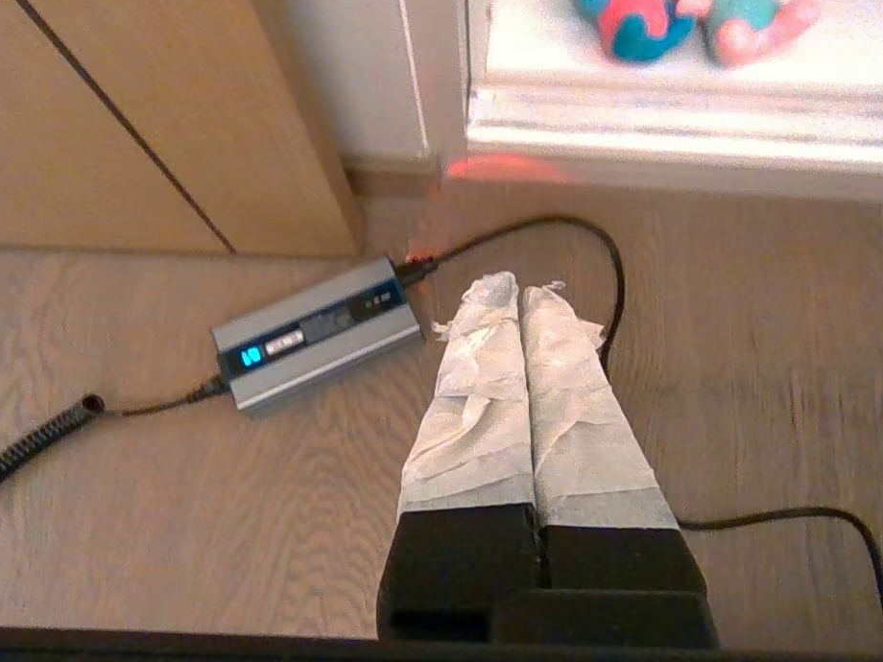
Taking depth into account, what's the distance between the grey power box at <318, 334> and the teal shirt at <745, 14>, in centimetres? My estimate is 60.2cm.
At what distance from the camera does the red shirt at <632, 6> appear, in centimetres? Estimated at 70.5cm.
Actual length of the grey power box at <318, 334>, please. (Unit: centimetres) 22.2cm or so.
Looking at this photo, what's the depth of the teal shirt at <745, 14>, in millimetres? 704mm.
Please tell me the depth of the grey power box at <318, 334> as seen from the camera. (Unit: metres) It's 0.703m away.
